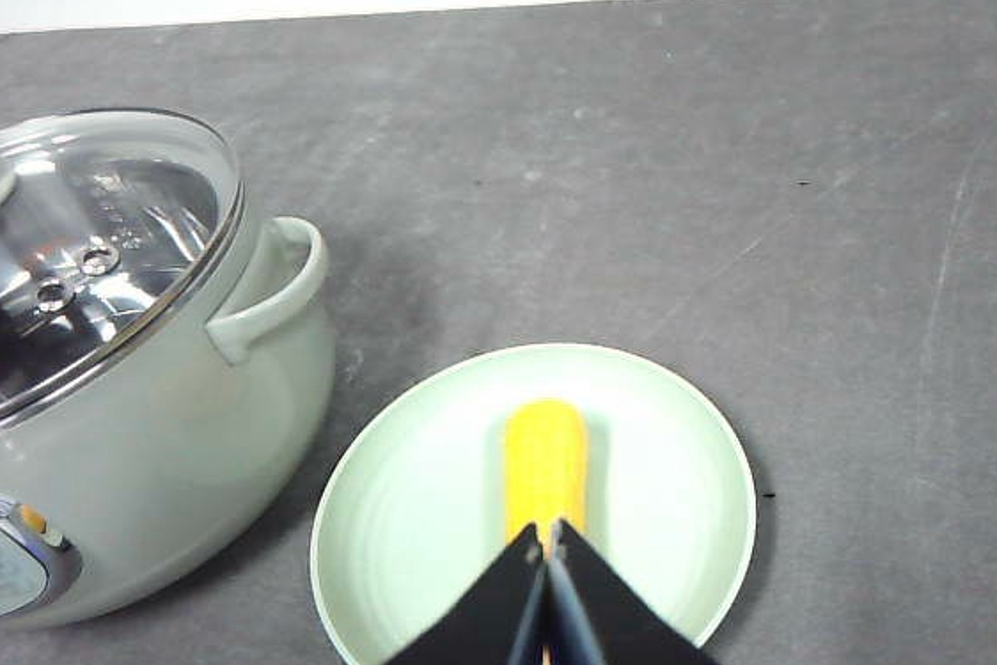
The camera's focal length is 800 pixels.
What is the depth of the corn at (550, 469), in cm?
36.2
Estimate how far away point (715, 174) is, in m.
0.54
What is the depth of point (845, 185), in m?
0.51
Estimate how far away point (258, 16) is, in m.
0.86
